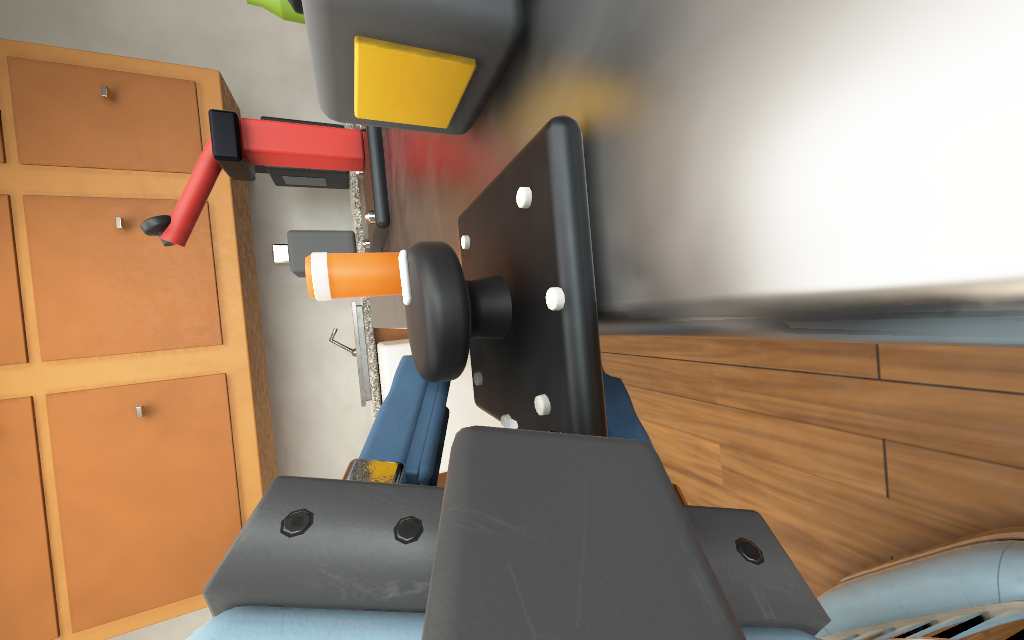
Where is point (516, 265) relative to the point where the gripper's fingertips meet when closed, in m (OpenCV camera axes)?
(0.003, -0.029, -0.059)

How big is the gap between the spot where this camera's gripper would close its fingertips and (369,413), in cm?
265.6

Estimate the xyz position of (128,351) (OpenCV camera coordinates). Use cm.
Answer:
(-174.4, 14.3, 166.8)

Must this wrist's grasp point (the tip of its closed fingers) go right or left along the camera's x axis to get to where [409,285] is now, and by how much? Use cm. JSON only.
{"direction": "left", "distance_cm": 2.6}

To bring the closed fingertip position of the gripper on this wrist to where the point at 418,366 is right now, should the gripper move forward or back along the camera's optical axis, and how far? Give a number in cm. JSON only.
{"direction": "back", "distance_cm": 5.5}

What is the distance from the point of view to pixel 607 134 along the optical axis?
0.245ft

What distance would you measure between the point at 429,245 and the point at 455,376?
3.5 cm

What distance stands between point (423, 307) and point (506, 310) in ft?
0.083

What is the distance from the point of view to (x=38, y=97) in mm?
1569

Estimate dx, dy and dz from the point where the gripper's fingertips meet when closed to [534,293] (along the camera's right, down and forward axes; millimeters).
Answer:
(8, -21, -67)

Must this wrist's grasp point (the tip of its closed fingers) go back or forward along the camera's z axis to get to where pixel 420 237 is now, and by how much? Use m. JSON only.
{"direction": "forward", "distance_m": 0.112}

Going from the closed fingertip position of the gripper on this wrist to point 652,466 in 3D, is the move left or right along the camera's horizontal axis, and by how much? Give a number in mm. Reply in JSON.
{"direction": "right", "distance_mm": 22}

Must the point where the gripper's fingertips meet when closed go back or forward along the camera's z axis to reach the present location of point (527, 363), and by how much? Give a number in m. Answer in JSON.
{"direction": "back", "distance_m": 0.059}

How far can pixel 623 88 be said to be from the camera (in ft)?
0.227

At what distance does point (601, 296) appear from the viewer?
81 millimetres

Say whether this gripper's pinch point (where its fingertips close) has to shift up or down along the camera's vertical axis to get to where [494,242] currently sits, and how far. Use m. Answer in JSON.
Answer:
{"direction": "up", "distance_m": 0.038}

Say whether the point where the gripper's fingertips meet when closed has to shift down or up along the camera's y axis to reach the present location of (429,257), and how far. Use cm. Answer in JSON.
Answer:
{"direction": "up", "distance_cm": 3.0}

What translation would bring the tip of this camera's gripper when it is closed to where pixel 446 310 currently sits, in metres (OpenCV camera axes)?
(-0.014, -0.017, -0.071)

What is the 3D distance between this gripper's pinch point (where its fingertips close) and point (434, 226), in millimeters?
108

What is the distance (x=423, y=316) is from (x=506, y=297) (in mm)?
26
